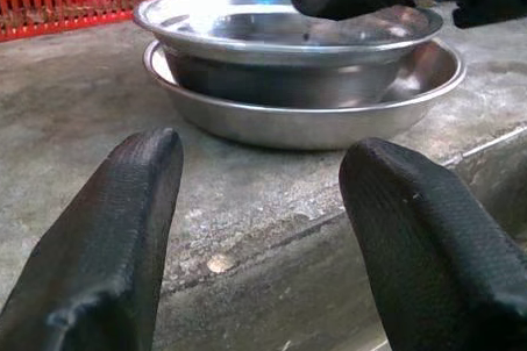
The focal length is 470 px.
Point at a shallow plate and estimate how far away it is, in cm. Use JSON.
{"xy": [235, 26], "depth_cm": 29.7}
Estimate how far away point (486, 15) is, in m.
0.189
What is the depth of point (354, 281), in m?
0.192
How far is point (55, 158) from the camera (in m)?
0.217
